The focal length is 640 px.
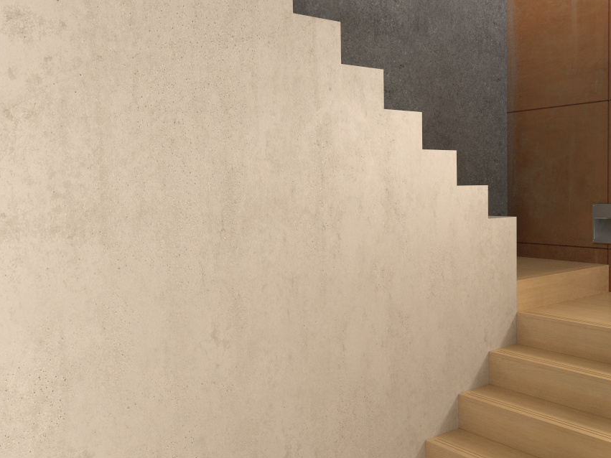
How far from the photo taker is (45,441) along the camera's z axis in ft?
6.92

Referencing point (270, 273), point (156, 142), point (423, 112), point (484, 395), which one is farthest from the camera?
point (423, 112)

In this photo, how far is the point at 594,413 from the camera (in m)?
2.95

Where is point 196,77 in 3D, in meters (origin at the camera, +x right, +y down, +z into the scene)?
(-0.40, -0.56, 2.36)

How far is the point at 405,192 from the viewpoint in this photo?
3.01 metres

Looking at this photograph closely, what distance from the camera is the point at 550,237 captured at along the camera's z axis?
176 inches

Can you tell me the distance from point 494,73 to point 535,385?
2.40 meters

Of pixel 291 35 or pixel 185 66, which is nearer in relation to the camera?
pixel 185 66

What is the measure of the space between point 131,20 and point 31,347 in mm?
1139

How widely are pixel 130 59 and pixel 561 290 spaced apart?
286cm

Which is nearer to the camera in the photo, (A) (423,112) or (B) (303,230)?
(B) (303,230)

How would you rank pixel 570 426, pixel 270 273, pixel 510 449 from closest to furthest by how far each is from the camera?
pixel 270 273 < pixel 570 426 < pixel 510 449

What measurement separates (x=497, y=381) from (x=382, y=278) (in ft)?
3.29

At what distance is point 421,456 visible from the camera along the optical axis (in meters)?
3.16

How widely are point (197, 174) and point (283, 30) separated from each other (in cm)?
71

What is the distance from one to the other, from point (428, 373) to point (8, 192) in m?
2.09

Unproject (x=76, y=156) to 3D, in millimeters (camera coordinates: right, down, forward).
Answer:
(-755, -241, 2123)

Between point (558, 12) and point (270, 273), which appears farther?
point (558, 12)

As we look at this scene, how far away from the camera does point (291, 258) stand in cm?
264

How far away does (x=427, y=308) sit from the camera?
10.3ft

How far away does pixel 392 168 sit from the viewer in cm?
296

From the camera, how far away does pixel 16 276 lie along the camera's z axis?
80.1 inches

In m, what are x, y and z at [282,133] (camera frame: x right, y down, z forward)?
(-0.09, -0.39, 2.59)
